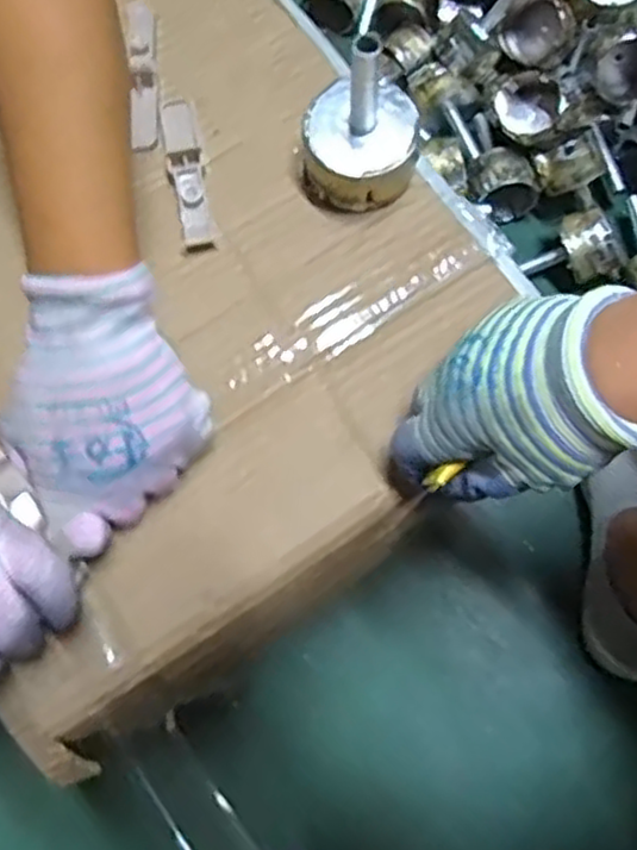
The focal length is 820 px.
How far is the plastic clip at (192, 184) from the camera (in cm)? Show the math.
Edge pixels: (174, 98), (200, 251)
True size ≈ 8.9 cm
Size in pixels = √((200 − 174)² + (251 − 98)²) = 155 px
Depth = focal length × true size / size in pixels = 820 × 8.9 / 155 = 47.1 cm
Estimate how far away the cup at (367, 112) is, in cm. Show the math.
Edge pixels: (360, 36), (360, 213)
True size ≈ 9.3 cm
Size in pixels = 213 − 36 = 177 px
Depth = focal length × true size / size in pixels = 820 × 9.3 / 177 = 43.1 cm
